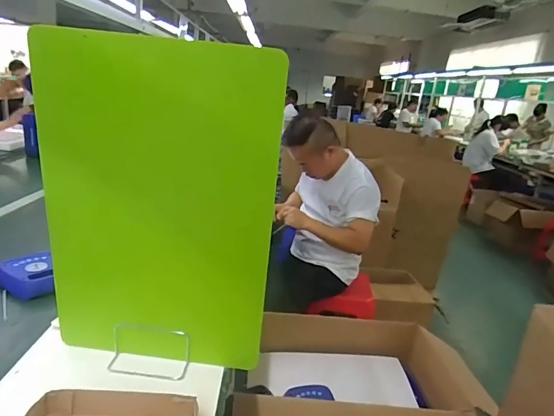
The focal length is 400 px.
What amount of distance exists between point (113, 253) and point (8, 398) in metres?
0.288

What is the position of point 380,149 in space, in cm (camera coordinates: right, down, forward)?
(59.2, -33.3, 229.3)

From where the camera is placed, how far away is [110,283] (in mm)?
733

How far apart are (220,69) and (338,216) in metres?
0.970

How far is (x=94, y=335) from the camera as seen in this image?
2.543ft

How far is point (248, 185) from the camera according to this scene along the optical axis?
2.171 ft

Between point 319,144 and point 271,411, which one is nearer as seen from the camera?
point 271,411

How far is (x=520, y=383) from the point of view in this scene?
83.5 cm

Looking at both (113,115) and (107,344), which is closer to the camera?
(113,115)

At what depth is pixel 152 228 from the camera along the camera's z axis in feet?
2.275

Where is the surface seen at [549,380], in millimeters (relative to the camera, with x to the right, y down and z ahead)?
(517, 328, 766)

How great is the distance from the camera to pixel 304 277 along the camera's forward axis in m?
1.573

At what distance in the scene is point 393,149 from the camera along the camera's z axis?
2.269 meters

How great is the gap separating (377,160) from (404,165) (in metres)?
0.152

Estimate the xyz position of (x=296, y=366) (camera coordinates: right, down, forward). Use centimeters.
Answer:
(6.7, 53.1, 133.8)

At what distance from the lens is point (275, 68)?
603mm

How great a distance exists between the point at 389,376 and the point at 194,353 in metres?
0.807

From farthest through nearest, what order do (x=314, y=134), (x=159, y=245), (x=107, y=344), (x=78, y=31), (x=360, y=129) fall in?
(x=360, y=129) → (x=314, y=134) → (x=107, y=344) → (x=159, y=245) → (x=78, y=31)

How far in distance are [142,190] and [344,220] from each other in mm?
941

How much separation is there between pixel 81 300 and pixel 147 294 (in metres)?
0.123

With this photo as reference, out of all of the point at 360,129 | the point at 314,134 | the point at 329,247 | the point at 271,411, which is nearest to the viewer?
the point at 271,411

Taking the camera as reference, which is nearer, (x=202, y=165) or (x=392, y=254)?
(x=202, y=165)

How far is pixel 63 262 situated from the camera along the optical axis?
71.3cm
